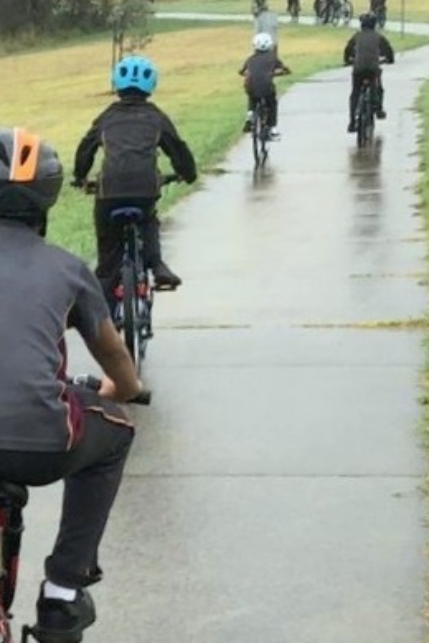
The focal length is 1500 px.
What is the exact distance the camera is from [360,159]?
1775 centimetres

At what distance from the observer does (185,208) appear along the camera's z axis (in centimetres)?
1446

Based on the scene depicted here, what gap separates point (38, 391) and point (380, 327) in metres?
6.25

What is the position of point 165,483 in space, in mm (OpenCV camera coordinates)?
(-208, 694, 6419)

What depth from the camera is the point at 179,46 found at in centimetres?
4535

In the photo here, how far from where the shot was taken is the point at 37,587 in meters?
5.28

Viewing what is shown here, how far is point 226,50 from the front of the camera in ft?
139

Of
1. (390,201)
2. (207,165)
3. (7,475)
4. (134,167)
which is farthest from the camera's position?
(207,165)

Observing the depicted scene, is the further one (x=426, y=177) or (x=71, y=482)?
(x=426, y=177)

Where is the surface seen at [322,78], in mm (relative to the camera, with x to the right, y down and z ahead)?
(2111, -4759, 29447)

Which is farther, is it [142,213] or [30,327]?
[142,213]

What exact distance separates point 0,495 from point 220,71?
32093 mm

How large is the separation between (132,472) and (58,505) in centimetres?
58

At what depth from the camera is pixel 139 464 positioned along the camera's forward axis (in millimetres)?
6726

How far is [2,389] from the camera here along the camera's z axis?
3.20m

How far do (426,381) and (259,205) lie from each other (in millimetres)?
6878

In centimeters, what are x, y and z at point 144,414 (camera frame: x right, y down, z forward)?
(-35, 47, 755)

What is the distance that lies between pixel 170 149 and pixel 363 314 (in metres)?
2.21

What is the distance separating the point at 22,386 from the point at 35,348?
97 millimetres

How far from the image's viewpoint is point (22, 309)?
3.29m

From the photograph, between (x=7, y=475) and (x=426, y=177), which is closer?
(x=7, y=475)

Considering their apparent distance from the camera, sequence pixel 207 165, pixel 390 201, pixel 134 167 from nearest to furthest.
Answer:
pixel 134 167, pixel 390 201, pixel 207 165

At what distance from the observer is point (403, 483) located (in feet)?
20.6
